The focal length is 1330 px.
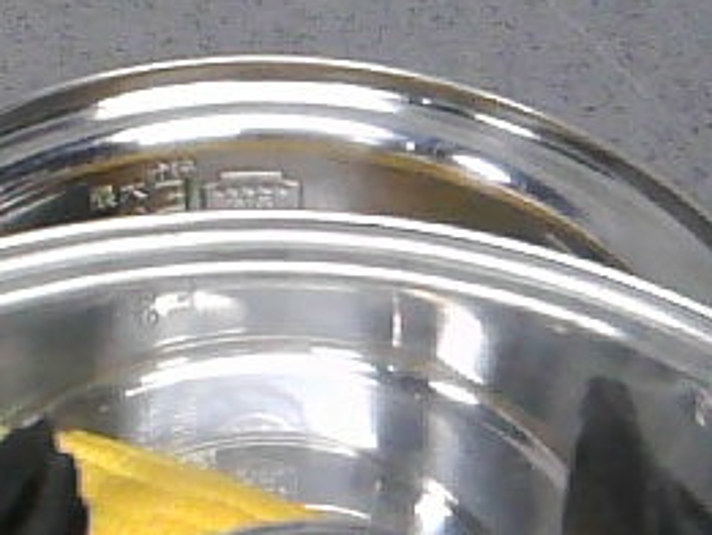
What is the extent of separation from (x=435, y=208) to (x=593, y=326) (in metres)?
0.138

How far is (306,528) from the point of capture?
0.113m

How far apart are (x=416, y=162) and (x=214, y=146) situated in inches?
2.07

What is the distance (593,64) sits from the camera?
0.592 meters

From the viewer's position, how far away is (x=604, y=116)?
1.851ft

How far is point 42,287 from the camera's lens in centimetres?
19.4

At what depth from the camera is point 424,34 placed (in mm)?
603

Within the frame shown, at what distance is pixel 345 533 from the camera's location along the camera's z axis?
0.113 meters

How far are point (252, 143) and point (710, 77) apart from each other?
307 mm

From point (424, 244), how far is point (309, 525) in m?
0.099

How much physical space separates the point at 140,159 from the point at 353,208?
56 mm

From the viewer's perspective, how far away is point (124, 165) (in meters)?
0.340

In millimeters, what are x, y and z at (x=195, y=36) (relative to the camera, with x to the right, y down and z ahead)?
(-72, -103, 592)

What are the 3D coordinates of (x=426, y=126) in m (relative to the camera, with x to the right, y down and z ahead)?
(0.018, -0.036, 0.338)

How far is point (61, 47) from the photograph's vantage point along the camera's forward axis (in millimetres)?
583

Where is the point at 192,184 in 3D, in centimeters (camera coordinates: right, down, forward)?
(-4.3, -2.2, 34.7)

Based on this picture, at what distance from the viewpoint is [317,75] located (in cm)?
34.4
